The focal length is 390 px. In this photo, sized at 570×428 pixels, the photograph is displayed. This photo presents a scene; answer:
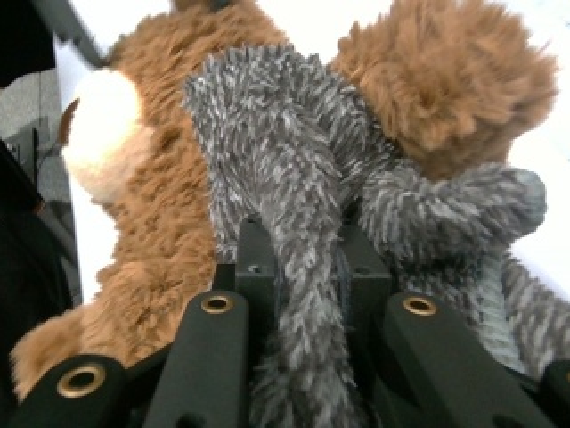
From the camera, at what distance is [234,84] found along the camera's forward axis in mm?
117

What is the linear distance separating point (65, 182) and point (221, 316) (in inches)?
53.77

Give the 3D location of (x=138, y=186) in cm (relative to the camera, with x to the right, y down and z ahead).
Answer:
(-6.3, -1.2, 16.2)

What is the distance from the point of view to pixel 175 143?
0.161 meters

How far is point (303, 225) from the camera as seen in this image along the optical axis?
0.085 m

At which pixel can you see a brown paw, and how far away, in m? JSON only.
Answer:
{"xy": [447, 81], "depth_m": 0.099}

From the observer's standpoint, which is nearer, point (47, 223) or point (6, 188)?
point (47, 223)

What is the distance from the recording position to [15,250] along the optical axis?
1.159 feet

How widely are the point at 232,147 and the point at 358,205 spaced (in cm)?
3.8

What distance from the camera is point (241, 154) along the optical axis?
0.103 metres

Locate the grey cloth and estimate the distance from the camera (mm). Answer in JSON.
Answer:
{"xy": [280, 134], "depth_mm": 97}

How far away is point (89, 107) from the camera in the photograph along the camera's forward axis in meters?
0.157

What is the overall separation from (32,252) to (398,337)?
1.311 feet

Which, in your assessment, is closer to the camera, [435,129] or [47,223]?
[435,129]

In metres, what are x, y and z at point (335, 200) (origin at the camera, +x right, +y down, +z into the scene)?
(0.012, -0.003, 0.092)

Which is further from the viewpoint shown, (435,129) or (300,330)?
(435,129)

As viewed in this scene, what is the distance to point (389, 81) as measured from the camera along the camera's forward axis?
11.2 centimetres

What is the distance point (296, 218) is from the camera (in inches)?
3.38
